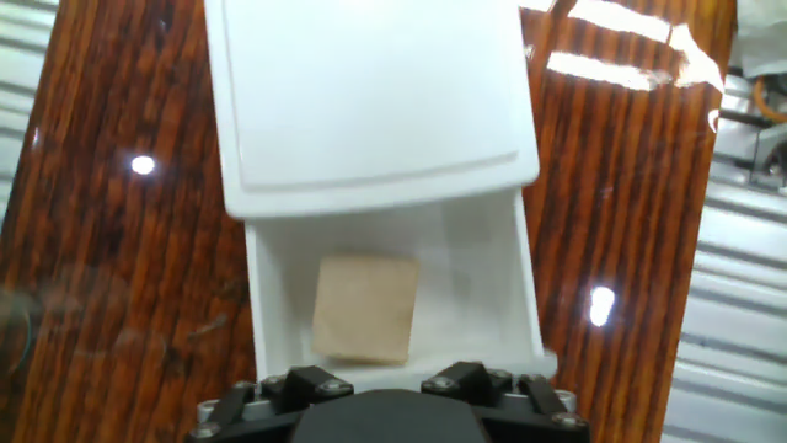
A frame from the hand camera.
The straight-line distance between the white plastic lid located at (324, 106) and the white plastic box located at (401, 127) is 0.042 m.
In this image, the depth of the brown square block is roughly 0.315 m.
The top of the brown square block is 0.165 m above the table.
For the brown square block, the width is 0.055 m.
